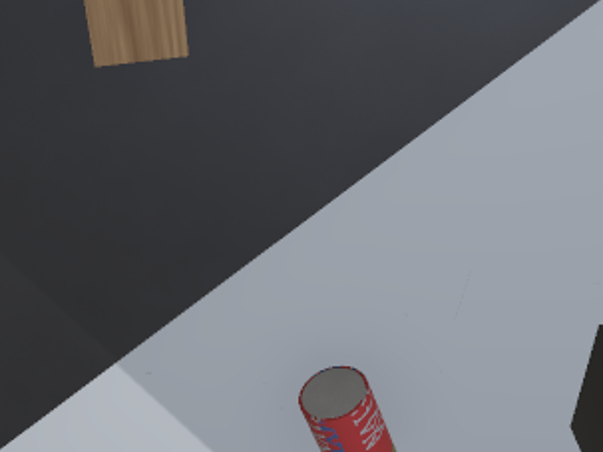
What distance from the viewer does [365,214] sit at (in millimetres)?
367

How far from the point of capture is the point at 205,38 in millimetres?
311

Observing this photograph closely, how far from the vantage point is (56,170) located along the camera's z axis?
1.068 feet

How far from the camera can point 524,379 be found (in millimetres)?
436

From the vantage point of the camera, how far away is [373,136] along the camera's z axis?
34.6 centimetres

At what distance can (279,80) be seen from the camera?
325mm

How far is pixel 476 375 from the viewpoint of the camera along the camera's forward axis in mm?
429

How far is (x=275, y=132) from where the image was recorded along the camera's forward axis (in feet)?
1.103

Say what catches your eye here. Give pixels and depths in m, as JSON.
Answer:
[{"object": "battery", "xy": [351, 435], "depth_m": 0.387}]
